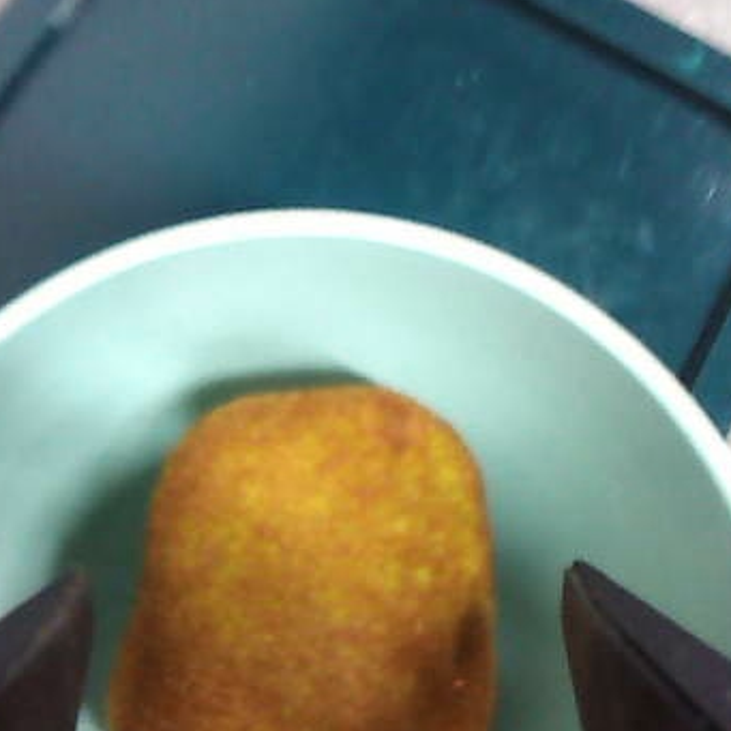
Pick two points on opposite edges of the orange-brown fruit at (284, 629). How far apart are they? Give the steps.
Physical size ≈ 5.3 cm
Edge pixels: (125, 629), (494, 629)
Size in the image = 494 - 125 = 369 px
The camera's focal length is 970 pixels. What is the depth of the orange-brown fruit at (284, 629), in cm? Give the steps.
Depth = focal length * physical size / size in the image = 970 * 5.3 / 369 = 13.9 cm
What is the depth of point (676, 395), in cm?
12.9
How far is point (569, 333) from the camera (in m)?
0.133
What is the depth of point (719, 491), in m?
0.125
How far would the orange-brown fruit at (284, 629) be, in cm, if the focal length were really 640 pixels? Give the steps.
Depth = focal length * physical size / size in the image = 640 * 5.3 / 369 = 9.2 cm
